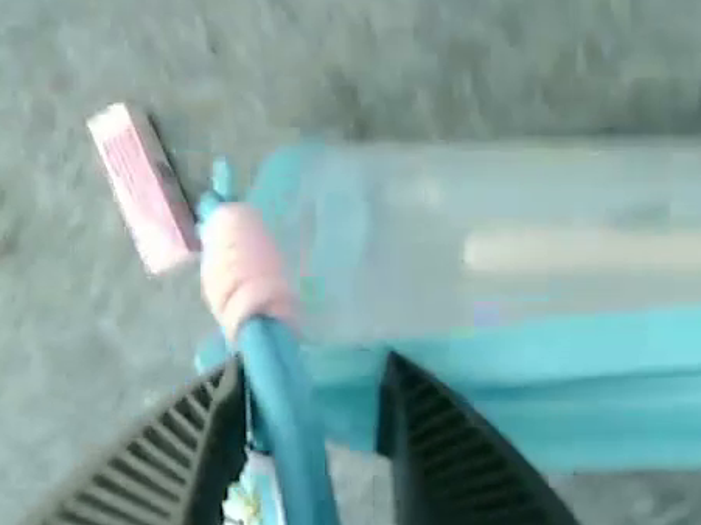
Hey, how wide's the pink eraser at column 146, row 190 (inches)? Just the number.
0.8
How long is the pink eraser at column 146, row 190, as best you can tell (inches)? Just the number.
2.1
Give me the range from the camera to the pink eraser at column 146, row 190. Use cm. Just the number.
21.8
